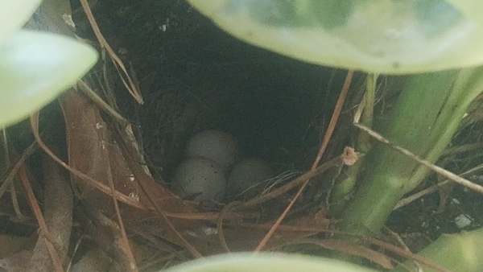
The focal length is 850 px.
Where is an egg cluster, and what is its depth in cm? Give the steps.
Location: (216, 168)
Edge pixels: (175, 170), (269, 167)
Size in the image = sqrt((269 - 175)^2 + (170 - 167)^2) = 94 px
Physical size: about 2.7 cm
Depth = focal length * physical size / size in the image = 850 * 2.7 / 94 = 24.4 cm
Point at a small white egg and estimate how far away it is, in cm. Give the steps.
Location: (200, 179)
Edge pixels: (174, 176), (225, 183)
Size in the image = sqrt((225 - 174)^2 + (183 - 176)^2) = 51 px
Physical size: about 1.5 cm
Depth = focal length * physical size / size in the image = 850 * 1.5 / 51 = 25.0 cm
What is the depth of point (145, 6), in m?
0.22
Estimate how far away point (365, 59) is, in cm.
13.1
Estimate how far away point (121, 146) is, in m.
0.20
